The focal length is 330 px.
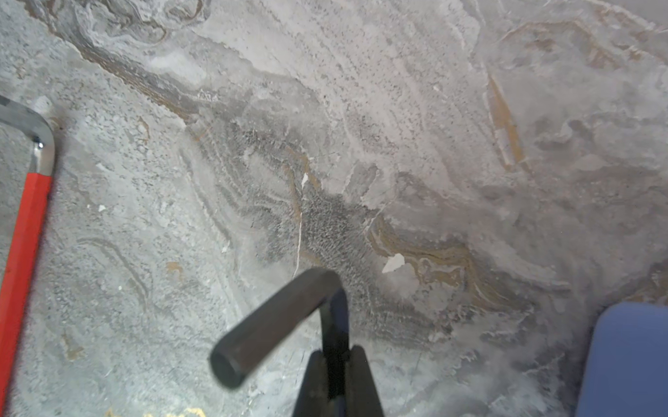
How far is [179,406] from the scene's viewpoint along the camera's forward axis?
166 mm

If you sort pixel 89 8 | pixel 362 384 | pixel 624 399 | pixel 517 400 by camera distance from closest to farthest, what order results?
pixel 362 384 → pixel 624 399 → pixel 517 400 → pixel 89 8

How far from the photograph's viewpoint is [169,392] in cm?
16.7

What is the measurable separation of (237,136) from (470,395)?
17.2cm

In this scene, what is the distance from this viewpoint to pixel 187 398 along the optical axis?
167mm

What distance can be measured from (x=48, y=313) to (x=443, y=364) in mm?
203

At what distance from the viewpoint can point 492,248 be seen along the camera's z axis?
0.173 metres

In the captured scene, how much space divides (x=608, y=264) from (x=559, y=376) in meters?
0.058

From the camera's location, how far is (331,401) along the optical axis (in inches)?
3.15

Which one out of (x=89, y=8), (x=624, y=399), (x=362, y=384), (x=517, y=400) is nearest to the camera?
(x=362, y=384)

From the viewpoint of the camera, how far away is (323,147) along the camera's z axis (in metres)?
0.179

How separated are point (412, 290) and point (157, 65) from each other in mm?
187

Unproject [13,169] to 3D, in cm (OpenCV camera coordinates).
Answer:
(-18.1, -2.1, 18.0)

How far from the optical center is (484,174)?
0.581 ft

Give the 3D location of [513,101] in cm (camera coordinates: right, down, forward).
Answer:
(10.0, -5.7, 18.1)

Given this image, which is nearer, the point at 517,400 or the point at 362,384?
the point at 362,384

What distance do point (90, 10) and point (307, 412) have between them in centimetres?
24.2

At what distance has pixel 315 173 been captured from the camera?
7.00 inches

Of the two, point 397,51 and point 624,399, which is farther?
point 397,51

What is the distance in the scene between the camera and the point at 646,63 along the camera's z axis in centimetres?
18.3

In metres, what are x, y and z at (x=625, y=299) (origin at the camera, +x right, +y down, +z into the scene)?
(0.145, 0.042, 0.170)

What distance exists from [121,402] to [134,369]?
15 mm

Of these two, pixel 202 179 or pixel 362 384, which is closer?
pixel 362 384
